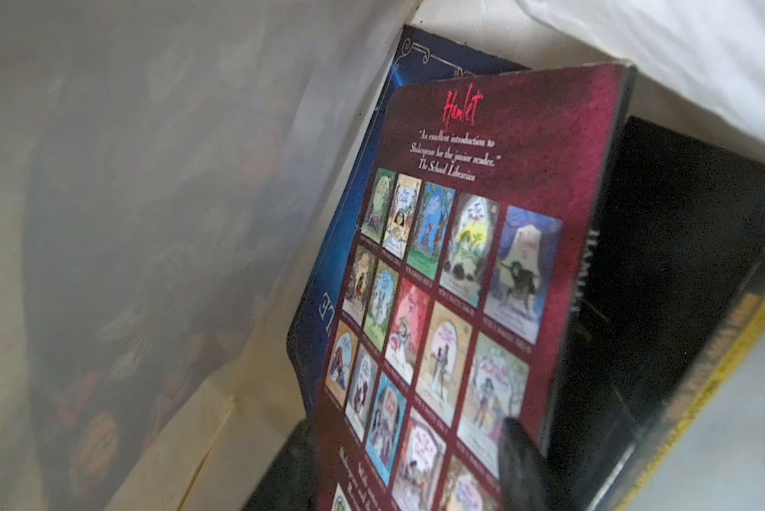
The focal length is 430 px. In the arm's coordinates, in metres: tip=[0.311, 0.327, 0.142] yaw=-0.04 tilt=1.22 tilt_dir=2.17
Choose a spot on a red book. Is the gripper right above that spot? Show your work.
Red book: at (477, 254)
Spot straight below the gripper: (693, 423)
Offset right in the picture ≈ -0.010 m
Offset up in the picture ≈ 0.048 m
Picture right, in the arm's axes = (cos(yaw), sin(yaw)) = (cos(-0.04), sin(-0.04)) = (0.999, -0.040)
Picture up, in the arm's axes = (-sin(yaw), cos(yaw)) = (0.040, 0.999)
Move = offset right × picture right + offset up × picture up = -0.010 × (0.999, -0.040) + 0.048 × (0.040, 0.999) = (-0.008, 0.048) m
Goal = tip + move = (0.311, 0.327) + (-0.008, 0.048) = (0.303, 0.375) m
Length of the move = √((-0.008)² + 0.048²) = 0.049 m
Lined up (within 0.02 m)? 0.049 ≥ 0.02, so no
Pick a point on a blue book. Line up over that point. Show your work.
Blue book: at (333, 260)
Spot straight below the gripper: (693, 423)
Offset right in the picture ≈ -0.116 m
Offset up in the picture ≈ 0.068 m
Picture right, in the arm's axes = (cos(yaw), sin(yaw)) = (cos(-0.04), sin(-0.04)) = (0.999, -0.040)
Picture up, in the arm's axes = (-sin(yaw), cos(yaw)) = (0.040, 0.999)
Move = offset right × picture right + offset up × picture up = -0.116 × (0.999, -0.040) + 0.068 × (0.040, 0.999) = (-0.113, 0.073) m
Goal = tip + move = (0.311, 0.327) + (-0.113, 0.073) = (0.198, 0.400) m
Length of the move = √((-0.113)² + 0.073²) = 0.135 m
Lined up already (within 0.02 m)? 0.135 ≥ 0.02, so no
